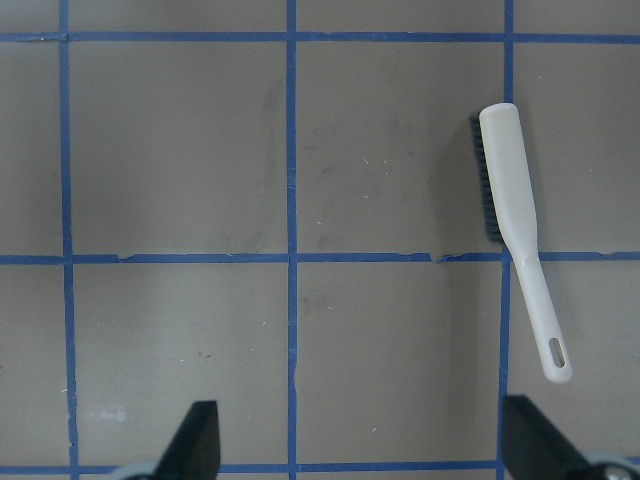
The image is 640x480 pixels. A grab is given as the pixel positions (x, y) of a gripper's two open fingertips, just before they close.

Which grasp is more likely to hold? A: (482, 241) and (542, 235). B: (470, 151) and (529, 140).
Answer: A

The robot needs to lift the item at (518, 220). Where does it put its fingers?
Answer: [[486, 241], [539, 233]]

